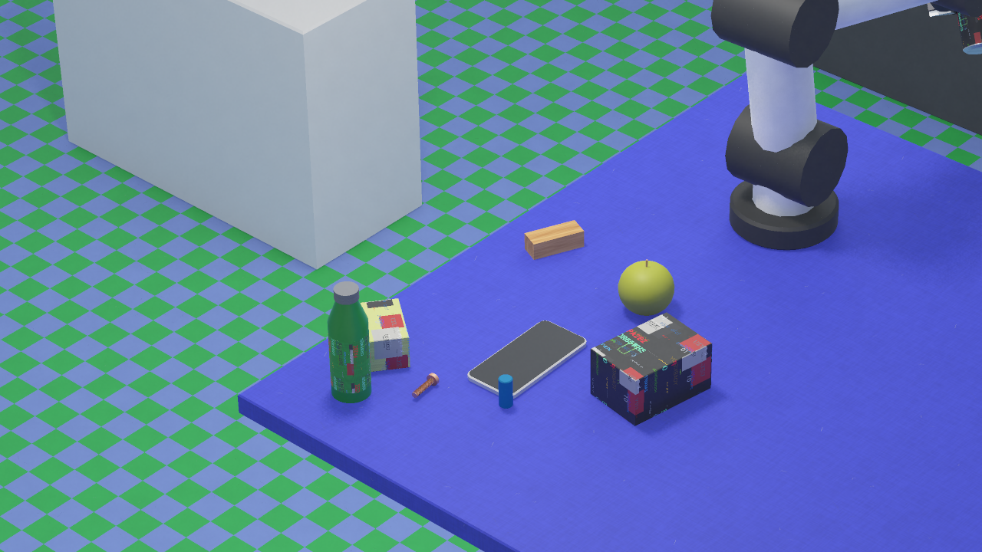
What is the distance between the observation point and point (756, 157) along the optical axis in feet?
12.465

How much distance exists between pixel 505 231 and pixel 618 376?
421 mm

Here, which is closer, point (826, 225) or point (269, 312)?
point (826, 225)

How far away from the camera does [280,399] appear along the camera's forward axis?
359.4 centimetres

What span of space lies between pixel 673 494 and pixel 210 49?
199.0cm

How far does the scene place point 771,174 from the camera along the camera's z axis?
12.441 ft

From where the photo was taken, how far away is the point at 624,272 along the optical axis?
3708 mm

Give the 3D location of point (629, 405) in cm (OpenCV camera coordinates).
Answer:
(16.3, 15.3, 353.1)

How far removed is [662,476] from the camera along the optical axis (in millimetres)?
3460

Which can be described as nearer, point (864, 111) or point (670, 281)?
point (670, 281)

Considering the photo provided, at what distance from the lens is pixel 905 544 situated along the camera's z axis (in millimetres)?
3353

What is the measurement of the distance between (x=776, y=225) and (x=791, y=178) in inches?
3.08

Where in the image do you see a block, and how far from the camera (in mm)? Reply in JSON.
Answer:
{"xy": [554, 240], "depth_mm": 3826}

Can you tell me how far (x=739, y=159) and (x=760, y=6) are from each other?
259 mm

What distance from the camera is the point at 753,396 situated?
3.583m

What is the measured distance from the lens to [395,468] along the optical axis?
3.480 m

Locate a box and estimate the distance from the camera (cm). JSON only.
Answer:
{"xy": [387, 335], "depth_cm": 362.0}

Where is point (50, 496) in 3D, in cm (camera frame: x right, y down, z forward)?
(-70.0, 35.0, 475.0)
